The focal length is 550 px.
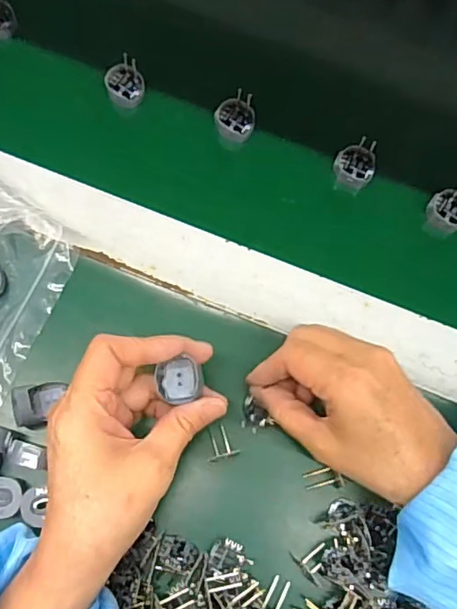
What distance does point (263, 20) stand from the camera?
63.2cm

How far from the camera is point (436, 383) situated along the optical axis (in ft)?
1.211

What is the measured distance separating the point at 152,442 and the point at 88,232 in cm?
17.1

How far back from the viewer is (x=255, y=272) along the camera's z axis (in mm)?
388

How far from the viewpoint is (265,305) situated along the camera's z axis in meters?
0.380

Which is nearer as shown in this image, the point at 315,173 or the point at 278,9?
the point at 315,173

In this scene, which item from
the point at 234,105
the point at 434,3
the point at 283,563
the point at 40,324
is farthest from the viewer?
the point at 434,3

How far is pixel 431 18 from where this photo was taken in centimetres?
57.8

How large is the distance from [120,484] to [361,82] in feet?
1.805

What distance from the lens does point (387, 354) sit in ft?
0.994

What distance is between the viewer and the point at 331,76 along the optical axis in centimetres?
65.3

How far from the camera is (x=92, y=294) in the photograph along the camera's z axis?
375mm

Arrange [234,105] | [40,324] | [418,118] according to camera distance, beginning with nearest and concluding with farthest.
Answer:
1. [40,324]
2. [234,105]
3. [418,118]

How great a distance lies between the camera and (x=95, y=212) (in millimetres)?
396

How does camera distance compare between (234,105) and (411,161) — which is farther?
(411,161)

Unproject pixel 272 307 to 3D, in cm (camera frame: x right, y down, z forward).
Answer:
(3.0, 0.4, 38.0)

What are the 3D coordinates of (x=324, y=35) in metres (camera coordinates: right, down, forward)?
(0.102, -0.285, 0.623)

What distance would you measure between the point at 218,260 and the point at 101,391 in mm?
149

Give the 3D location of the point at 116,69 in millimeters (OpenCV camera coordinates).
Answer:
(-84, -173, 427)

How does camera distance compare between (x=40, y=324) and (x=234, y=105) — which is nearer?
(x=40, y=324)

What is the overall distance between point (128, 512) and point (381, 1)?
55.0 centimetres

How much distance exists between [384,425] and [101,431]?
0.145 meters

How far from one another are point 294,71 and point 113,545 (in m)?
0.570
